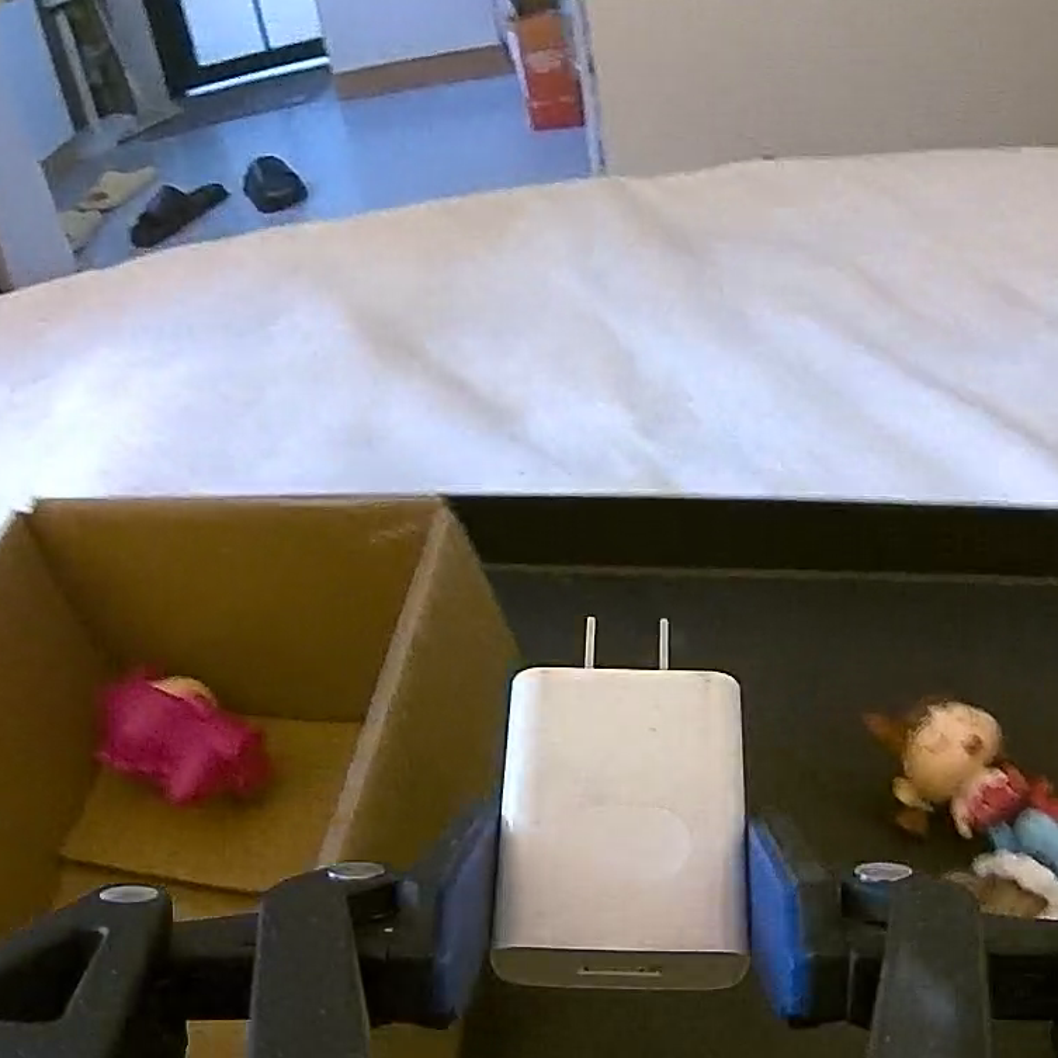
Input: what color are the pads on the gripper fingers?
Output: The gripper pads are blue.
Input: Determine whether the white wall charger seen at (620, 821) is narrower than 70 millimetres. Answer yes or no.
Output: Yes.
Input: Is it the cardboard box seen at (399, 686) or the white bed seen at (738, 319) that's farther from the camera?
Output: The white bed.
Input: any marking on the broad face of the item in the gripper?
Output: a faint rounded outline
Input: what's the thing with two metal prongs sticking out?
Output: It's a plug-in power adapter.
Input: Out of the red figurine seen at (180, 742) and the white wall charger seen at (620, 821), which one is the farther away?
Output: The red figurine.
